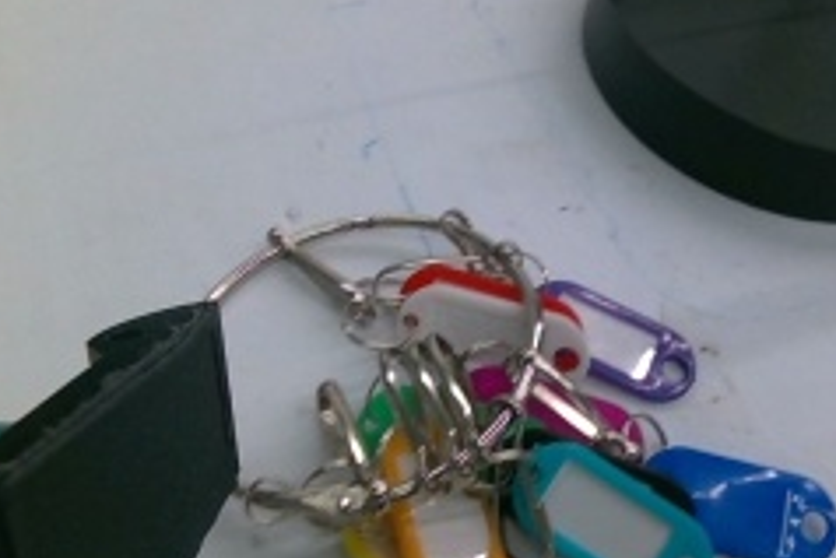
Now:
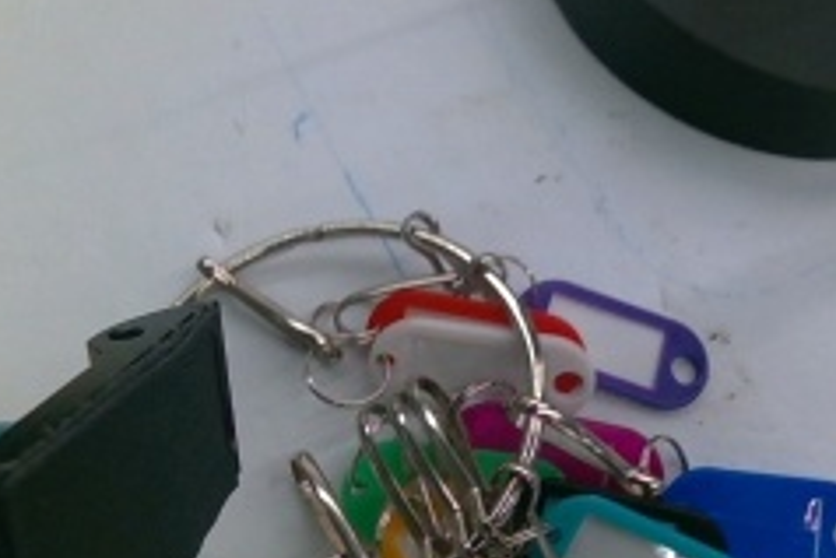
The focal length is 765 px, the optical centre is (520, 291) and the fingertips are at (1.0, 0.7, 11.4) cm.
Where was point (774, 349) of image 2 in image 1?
[759, 366]
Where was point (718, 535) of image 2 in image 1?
[689, 503]
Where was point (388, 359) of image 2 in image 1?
[412, 320]
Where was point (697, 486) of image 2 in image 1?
[673, 465]
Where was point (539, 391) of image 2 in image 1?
[536, 344]
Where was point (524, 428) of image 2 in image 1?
[520, 376]
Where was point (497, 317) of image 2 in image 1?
[509, 293]
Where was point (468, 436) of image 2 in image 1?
[472, 389]
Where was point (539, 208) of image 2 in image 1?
[560, 231]
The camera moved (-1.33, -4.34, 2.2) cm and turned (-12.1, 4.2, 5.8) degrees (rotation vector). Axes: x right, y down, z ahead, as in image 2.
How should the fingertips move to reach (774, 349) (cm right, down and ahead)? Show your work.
Same point in image 1: (759, 366)
Lens distortion: small
Without the rotation = (759, 366) rotated by (12.1, -4.2, -5.8) degrees = (698, 183)
Disparity in y = 183 - 349 = -166 px
Pixels from centre = 183 - 291 = -108 px
Depth = (focal length · move down - pixels from centre · move ahead) / disparity = (765 · (-4.34) - (-108) · 2.2) / (-166) = (-3320.1 - (-237.6)) / (-166) = -3082.5 / (-166) = 18.6 cm
Right of the camera = (x - centre x) · depth / focal length = (774 - 520) · 18.6 / 765 = 6.2 cm
Down from the camera = (y - centre y) · depth / focal length = (349 - 291) · 18.6 / 765 = 1.4 cm
Offset = (right, down, depth) - fingertips = (6.2, 1.4, 18.6) - (1.0, 0.7, 11.4) = (5.2, 0.7, 7.2) cm
Between the fingers? no
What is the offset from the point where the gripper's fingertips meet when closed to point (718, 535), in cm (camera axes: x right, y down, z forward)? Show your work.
Same point in image 1: (689, 503)
Lens distortion: small
Without the rotation = (689, 503) rotated by (12.1, -4.2, -5.8) degrees = (638, 320)
Disparity in y = 320 - 535 = -215 px
Pixels from centre = 320 - 291 = 29 px
Depth = (focal length · move down - pixels from centre · move ahead) / disparity = (765 · (-4.34) - 29 · 2.2) / (-215) = (-3320.1 - 63.8) / (-215) = -3383.9 / (-215) = 15.7 cm
Right of the camera = (x - centre x) · depth / focal length = (718 - 520) · 15.7 / 765 = 4.1 cm
Down from the camera = (y - centre y) · depth / focal length = (535 - 291) · 15.7 / 765 = 5.0 cm
Offset = (right, down, depth) - fingertips = (4.1, 5.0, 15.7) - (1.0, 0.7, 11.4) = (3.1, 4.3, 4.3) cm
Between the fingers? no
